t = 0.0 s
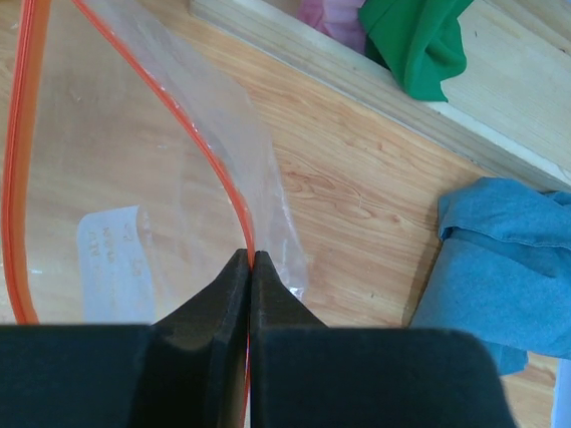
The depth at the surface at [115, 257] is 13.2 inches.
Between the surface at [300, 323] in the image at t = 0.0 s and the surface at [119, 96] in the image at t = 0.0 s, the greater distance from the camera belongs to the surface at [119, 96] in the image at t = 0.0 s.
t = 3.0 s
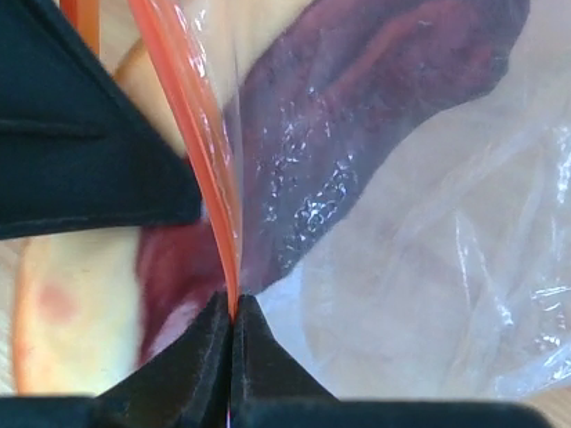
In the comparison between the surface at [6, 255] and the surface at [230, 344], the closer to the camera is the surface at [230, 344].
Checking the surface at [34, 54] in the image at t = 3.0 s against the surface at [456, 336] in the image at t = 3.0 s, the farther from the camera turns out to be the surface at [456, 336] in the image at t = 3.0 s.
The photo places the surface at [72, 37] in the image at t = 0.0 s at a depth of 13.5 inches.
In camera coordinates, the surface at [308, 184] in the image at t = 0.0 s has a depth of 16.0 inches.
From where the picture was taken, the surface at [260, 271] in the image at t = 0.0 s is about 4.7 inches away.
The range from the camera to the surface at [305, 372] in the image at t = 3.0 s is 3.5 inches.
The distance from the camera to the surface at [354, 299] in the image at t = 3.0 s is 12.2 inches.
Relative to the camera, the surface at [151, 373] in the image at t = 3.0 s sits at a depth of 3.4 inches.
